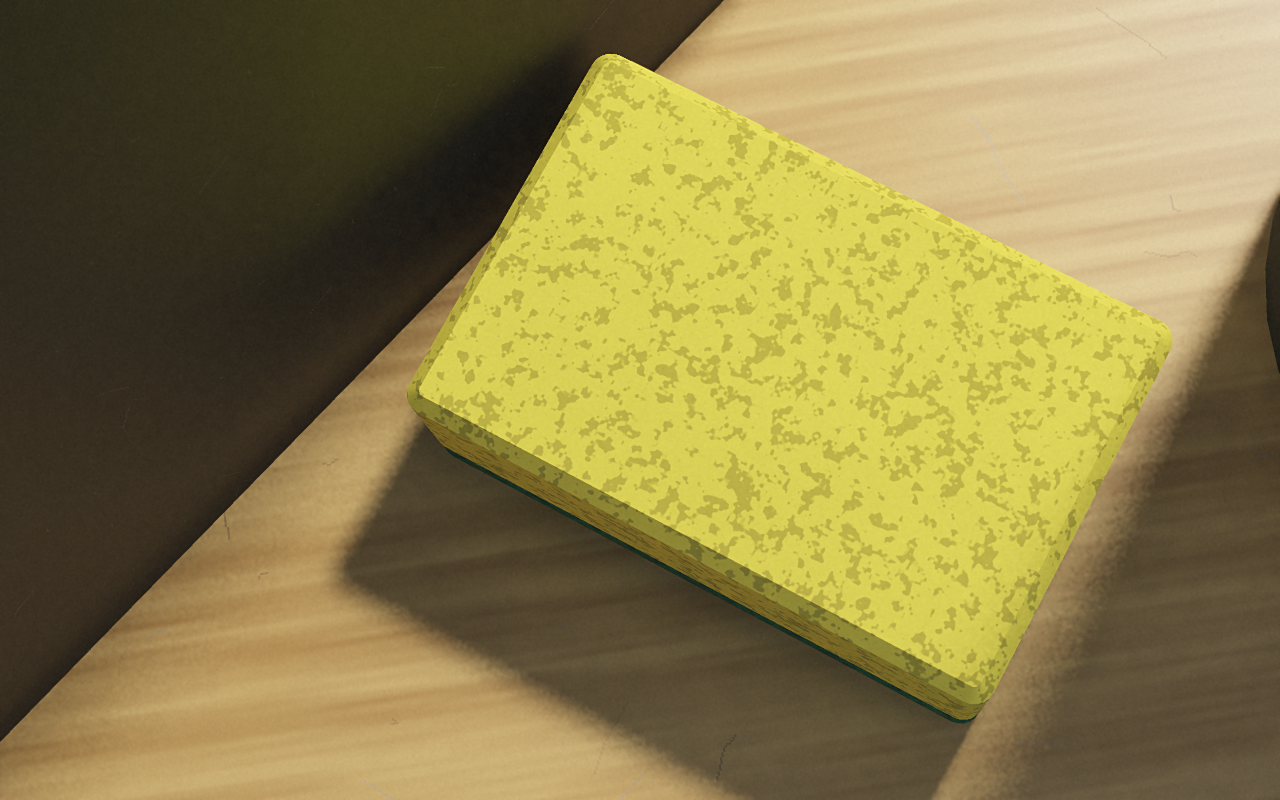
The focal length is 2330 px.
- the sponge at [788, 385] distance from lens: 308 mm
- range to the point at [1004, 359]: 307 mm
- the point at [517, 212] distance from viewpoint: 317 mm
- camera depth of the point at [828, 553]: 303 mm
